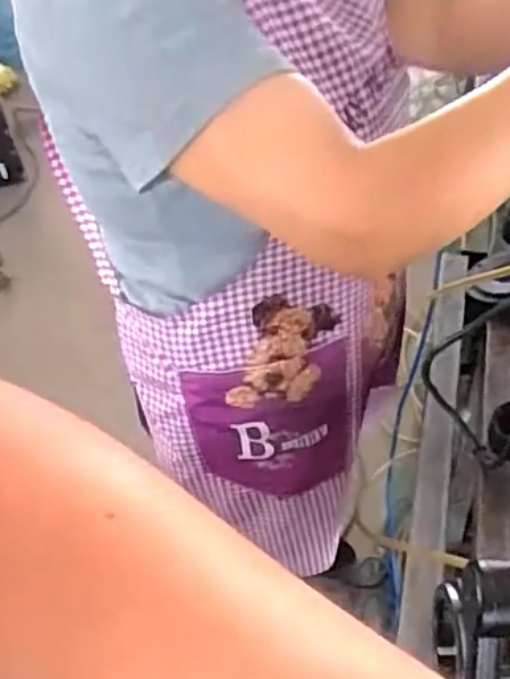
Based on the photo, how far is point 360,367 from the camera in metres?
0.799

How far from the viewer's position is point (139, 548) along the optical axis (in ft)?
0.603

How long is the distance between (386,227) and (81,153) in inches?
11.29

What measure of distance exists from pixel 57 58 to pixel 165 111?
0.118 meters

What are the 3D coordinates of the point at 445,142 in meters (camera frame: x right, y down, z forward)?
(0.119, -0.117, 0.468)

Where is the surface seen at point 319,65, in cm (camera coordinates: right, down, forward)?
(5.4, -21.1, 62.6)

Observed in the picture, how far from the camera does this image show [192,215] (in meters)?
0.660

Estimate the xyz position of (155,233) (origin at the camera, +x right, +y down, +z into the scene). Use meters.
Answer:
(-0.085, -0.088, 0.687)

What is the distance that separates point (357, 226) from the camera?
1.620ft

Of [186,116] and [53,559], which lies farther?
[186,116]

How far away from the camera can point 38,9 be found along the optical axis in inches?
22.73

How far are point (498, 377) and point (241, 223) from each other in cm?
38.0

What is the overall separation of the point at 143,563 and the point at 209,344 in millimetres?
561

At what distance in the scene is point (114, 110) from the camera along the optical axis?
1.861ft

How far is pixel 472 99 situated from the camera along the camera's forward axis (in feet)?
1.555

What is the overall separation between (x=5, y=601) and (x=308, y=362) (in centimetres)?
59.0

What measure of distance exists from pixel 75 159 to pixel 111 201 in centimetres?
4.3

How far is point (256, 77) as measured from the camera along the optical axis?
50.7cm

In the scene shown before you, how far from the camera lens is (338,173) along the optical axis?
46.1cm
